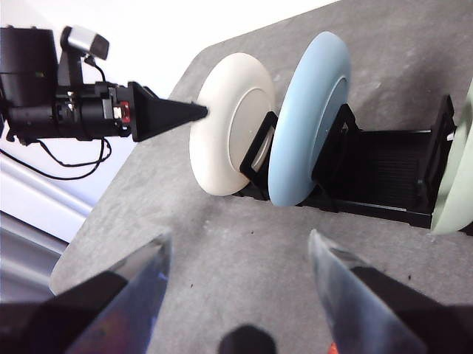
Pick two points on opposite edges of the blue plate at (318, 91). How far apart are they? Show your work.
Actual size ≈ 17.9 cm
Edge pixels: (276, 205), (338, 37)
Size in pixels = √((338 − 276)² + (205 − 37)²) = 179 px
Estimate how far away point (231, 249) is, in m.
0.484
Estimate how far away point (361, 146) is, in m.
0.431
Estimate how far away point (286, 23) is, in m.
0.773
